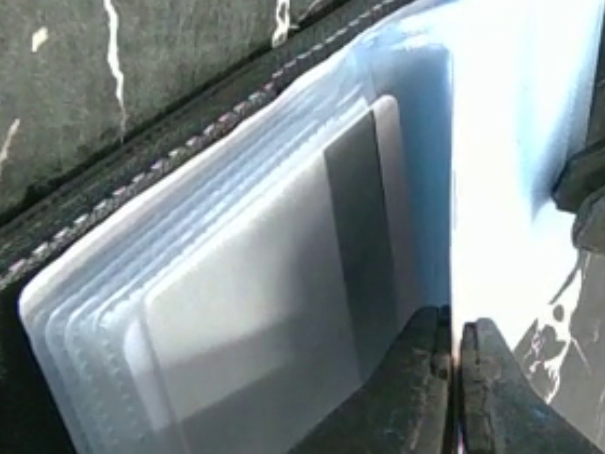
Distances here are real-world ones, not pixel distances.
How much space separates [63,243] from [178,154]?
1.9 centimetres

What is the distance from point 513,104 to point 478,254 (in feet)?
0.093

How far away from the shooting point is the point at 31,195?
111 mm

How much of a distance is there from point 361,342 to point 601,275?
150mm

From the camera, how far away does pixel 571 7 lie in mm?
181

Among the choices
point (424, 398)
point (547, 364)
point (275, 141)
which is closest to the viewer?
point (424, 398)

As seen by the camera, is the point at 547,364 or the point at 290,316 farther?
the point at 547,364

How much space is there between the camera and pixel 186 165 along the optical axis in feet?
0.406

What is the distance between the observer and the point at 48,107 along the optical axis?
0.109 metres

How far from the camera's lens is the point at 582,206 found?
199 millimetres

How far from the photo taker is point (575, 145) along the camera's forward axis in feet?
0.685

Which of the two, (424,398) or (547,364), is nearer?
(424,398)

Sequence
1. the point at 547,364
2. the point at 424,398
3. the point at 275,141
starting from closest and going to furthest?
the point at 424,398, the point at 275,141, the point at 547,364

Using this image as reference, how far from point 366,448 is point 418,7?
8.6cm

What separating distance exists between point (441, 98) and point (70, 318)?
0.067 m

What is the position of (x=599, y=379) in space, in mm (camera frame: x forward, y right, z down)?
(301, 99, 51)

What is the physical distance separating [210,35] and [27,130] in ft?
0.093

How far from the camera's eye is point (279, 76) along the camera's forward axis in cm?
13.5

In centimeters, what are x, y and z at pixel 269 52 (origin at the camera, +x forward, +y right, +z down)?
(13.4, -0.4, -2.4)

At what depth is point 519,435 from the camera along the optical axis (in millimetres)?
92

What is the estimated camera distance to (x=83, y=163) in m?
0.115

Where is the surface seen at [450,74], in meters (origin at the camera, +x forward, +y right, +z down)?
(0.144, 0.023, -0.024)

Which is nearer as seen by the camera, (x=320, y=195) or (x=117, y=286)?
(x=117, y=286)
